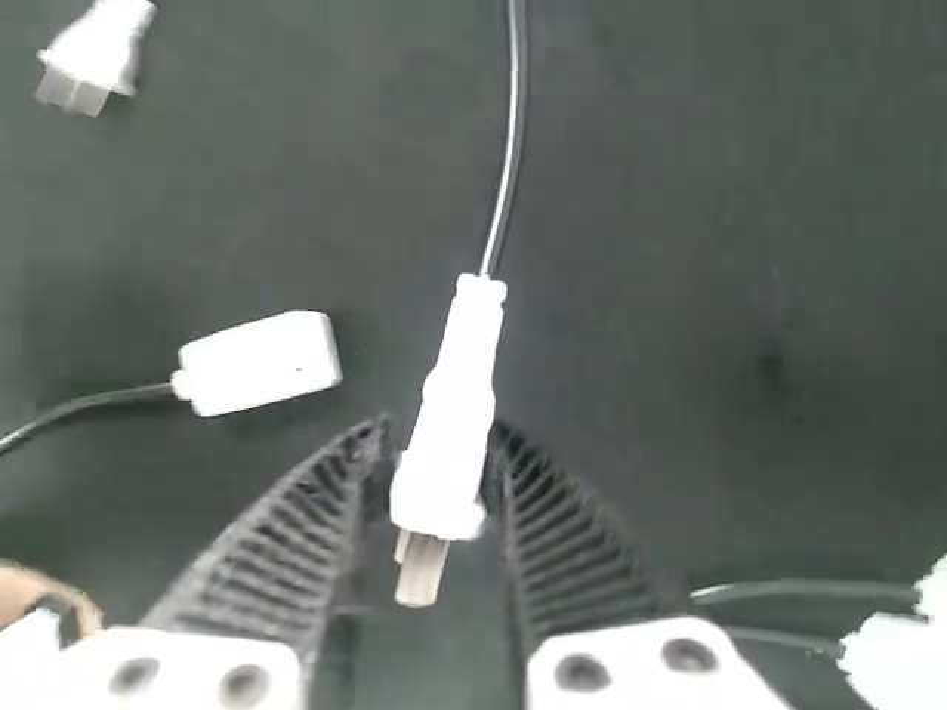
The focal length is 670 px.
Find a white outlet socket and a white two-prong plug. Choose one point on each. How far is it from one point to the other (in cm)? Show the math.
White outlet socket: pixel (258, 363), depth ≈ 24.1 cm
White two-prong plug: pixel (443, 422), depth ≈ 11.7 cm
Offset across the image ≈ 7.1 cm
Depth offset = 24.1 - 11.7 = 12.4 cm
Total distance = √(offset across the image² + depth offset²) = √(7.1² + 12.4²) = 14.3 cm
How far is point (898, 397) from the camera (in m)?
0.25
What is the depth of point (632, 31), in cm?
25.2
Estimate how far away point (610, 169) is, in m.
0.25
